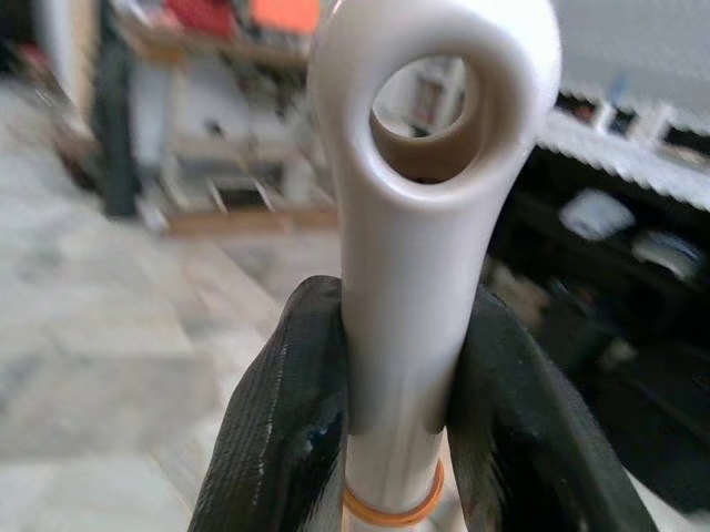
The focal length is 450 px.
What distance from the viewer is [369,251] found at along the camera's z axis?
0.063m

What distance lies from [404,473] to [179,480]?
0.972 metres

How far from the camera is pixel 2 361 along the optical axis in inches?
40.06

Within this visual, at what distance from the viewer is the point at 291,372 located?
0.208 ft

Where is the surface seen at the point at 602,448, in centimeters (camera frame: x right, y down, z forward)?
(3.4, 2.6, 6.2)

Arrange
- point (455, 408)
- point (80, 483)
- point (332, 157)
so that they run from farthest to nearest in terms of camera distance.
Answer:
point (80, 483) > point (455, 408) > point (332, 157)

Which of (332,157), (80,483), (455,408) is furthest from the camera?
(80,483)

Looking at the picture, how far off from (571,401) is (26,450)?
1113 millimetres

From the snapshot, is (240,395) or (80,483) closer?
(240,395)

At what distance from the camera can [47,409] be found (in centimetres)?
94.7

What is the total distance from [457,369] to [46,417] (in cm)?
112.7

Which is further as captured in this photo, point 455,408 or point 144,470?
point 144,470

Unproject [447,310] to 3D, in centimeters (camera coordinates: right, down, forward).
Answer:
(1.3, 0.7, 6.7)

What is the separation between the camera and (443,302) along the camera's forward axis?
0.066 metres

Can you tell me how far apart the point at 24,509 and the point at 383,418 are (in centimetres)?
103.3

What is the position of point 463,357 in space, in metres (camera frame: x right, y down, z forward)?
(0.018, 0.016, 0.076)

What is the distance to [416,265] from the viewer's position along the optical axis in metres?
0.062

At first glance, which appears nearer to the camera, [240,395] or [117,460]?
[240,395]

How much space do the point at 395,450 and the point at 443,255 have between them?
1.69 inches

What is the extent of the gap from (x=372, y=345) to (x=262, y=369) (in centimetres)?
1.7

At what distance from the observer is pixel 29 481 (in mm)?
838

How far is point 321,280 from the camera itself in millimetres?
85

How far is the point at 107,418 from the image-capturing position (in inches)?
37.92
